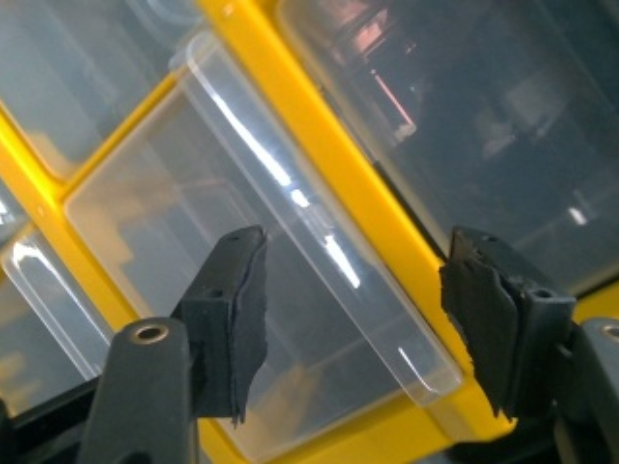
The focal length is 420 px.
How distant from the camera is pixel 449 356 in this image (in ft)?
0.379

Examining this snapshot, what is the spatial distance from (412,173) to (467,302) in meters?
0.044

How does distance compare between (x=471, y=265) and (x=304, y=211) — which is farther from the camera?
(x=304, y=211)

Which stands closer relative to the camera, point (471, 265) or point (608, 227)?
point (471, 265)

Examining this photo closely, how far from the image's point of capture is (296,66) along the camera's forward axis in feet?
0.373

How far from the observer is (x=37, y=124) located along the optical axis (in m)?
0.146

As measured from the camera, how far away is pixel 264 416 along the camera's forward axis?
143 millimetres

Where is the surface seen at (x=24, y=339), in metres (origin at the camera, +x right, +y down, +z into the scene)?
(-0.114, 0.043, 0.170)

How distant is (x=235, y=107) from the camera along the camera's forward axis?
11.7cm

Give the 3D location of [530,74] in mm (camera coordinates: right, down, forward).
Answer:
(54, -39, 101)

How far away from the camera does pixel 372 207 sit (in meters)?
0.113

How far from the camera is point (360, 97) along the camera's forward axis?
114mm

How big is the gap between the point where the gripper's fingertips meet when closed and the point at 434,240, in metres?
0.024

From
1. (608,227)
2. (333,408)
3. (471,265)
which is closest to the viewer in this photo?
(471,265)

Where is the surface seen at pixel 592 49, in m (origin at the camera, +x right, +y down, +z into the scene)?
(0.066, -0.043, 0.096)

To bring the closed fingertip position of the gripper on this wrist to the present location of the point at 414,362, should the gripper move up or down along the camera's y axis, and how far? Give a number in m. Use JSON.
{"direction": "down", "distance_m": 0.030}

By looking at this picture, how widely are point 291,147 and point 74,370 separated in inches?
4.92

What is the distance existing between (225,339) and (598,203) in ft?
0.313

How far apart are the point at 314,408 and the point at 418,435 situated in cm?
3.4

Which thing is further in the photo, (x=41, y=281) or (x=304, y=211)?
(x=41, y=281)

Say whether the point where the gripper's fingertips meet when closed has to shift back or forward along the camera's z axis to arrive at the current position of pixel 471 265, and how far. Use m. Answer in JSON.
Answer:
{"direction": "back", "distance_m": 0.032}

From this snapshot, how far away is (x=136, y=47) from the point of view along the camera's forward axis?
128 mm

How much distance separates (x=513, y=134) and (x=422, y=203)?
0.029m

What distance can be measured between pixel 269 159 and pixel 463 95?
0.176ft

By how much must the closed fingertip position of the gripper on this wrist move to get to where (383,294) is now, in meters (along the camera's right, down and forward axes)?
(0.009, 0.011, 0.005)

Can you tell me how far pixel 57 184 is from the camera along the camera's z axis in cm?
14.9

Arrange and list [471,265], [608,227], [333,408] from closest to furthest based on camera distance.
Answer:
[471,265], [608,227], [333,408]
